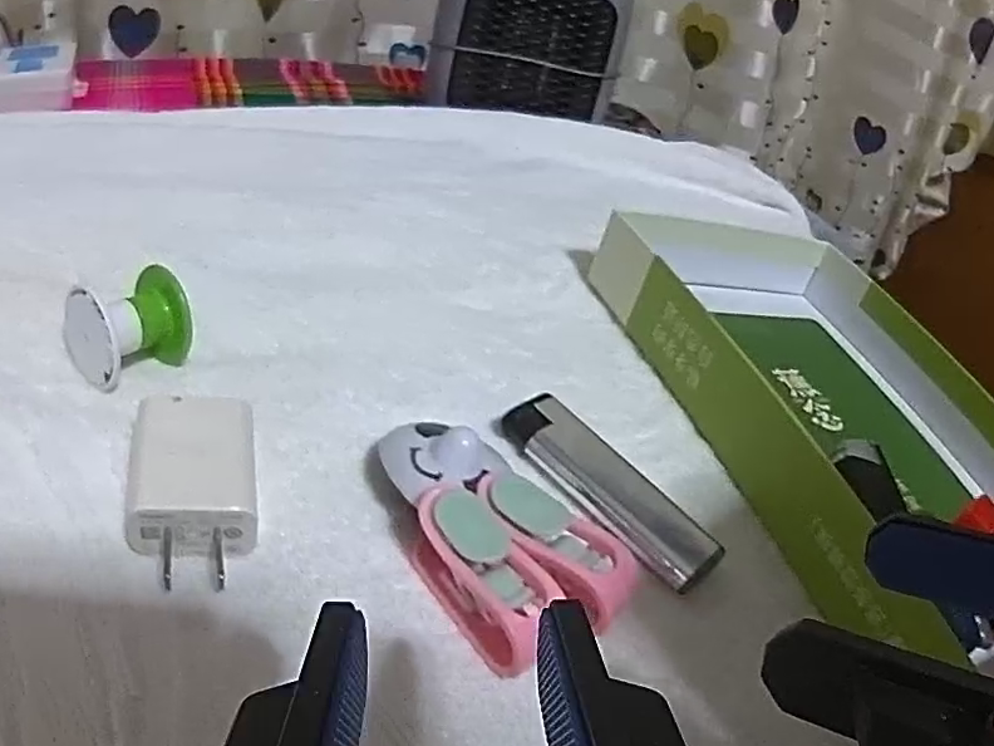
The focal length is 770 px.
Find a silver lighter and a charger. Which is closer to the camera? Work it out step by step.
Silver lighter: pixel (557, 441), depth ≈ 23.4 cm
Charger: pixel (195, 499), depth ≈ 18.1 cm
Comparison: 18.1 < 23.4
Closer to the camera: charger
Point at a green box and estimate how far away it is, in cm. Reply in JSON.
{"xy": [787, 357], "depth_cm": 32.9}
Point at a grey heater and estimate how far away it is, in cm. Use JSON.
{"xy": [529, 21], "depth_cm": 41.8}
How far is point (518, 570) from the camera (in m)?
0.185
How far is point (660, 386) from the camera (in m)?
0.288
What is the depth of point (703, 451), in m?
0.264
